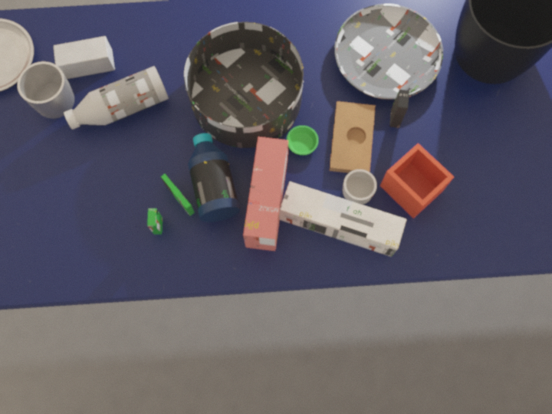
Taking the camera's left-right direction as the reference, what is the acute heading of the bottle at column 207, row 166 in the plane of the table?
76°

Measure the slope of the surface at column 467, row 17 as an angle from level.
89°

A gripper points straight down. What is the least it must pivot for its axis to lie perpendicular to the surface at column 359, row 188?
0°

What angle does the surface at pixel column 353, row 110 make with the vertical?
90°

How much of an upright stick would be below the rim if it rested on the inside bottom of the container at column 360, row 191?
2.5 centimeters

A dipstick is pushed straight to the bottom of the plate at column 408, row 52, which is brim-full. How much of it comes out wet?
2.2 centimeters

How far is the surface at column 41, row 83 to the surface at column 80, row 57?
8.3 centimeters

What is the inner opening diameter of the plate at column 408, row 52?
17.9 centimeters

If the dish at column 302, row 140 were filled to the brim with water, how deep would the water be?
1.1 centimeters

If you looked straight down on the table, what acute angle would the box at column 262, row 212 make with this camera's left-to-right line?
83°

